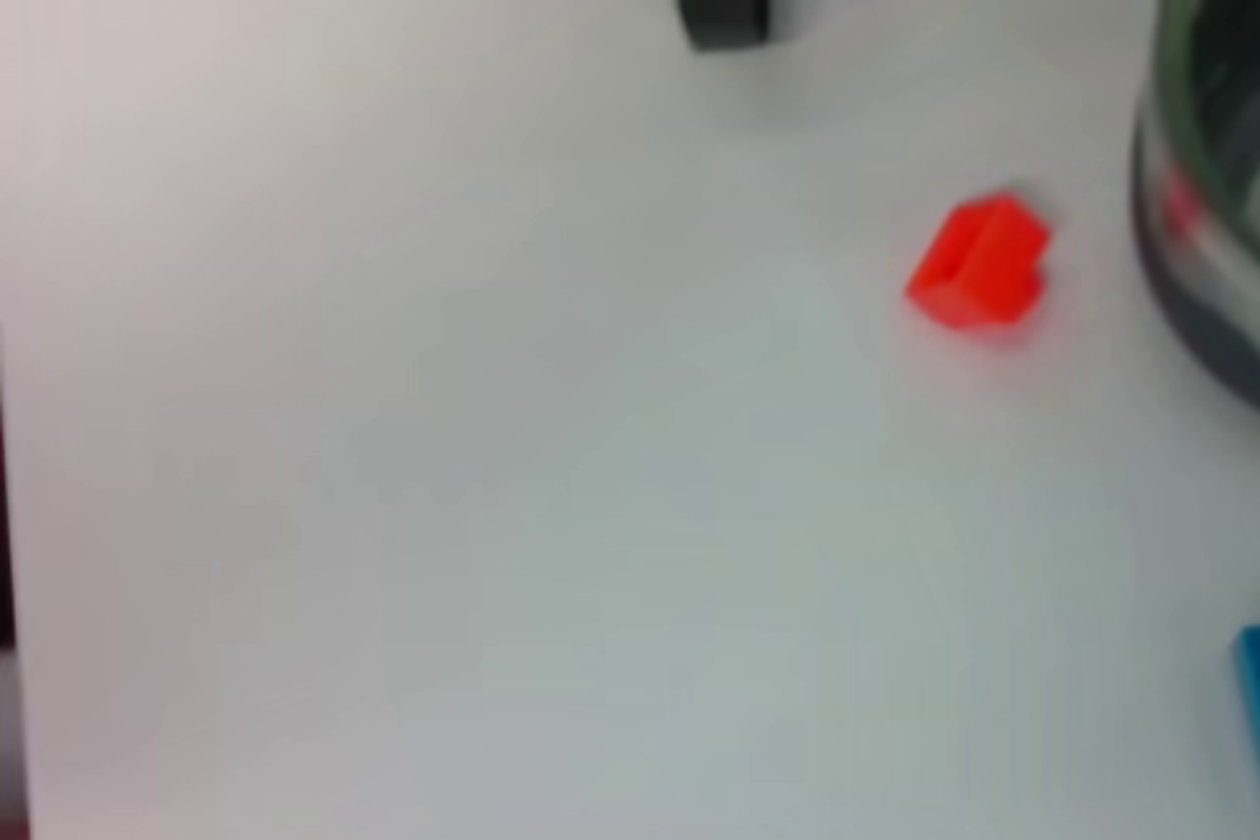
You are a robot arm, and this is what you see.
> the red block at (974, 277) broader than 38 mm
No.
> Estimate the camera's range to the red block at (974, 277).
231 mm.
